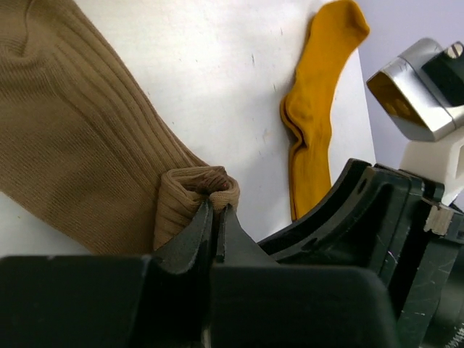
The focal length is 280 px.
<question>What's the camera depth reading for the tan sock @ (92, 161)?</question>
<answer>5.2 in</answer>
<question>Is the tan sock @ (92, 161) positioned to the left or right of the gripper in this frame?</question>
<answer>Left</answer>
